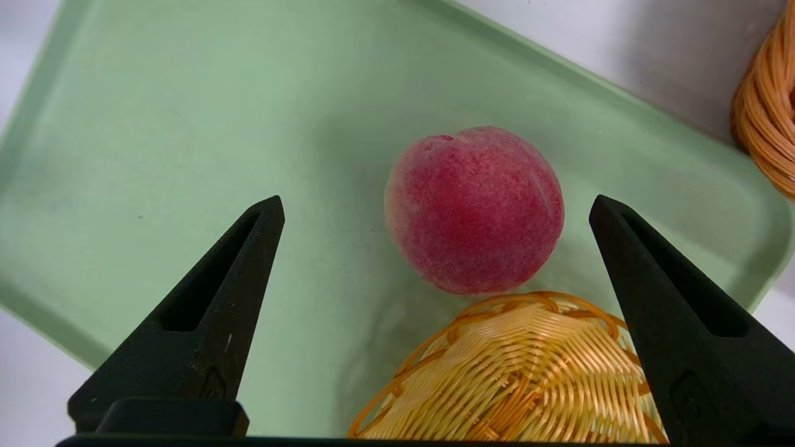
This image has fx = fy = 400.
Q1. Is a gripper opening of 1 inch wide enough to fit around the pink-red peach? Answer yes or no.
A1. No.

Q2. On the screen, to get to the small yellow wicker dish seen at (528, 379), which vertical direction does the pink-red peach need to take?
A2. down

